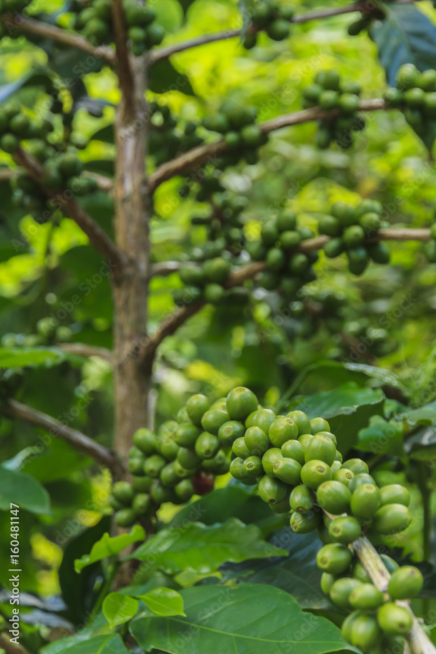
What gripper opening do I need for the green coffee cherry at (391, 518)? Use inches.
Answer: 0.6 inches
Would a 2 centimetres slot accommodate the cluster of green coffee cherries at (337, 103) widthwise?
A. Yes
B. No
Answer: B. No
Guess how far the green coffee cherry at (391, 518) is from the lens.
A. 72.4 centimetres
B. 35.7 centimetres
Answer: B. 35.7 centimetres
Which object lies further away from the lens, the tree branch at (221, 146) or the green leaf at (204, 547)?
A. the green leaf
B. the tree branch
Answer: B. the tree branch
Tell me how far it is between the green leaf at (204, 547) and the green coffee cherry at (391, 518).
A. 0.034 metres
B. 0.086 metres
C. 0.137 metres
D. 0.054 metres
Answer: C. 0.137 metres
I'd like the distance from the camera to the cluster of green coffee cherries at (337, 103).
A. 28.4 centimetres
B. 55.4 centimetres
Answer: B. 55.4 centimetres
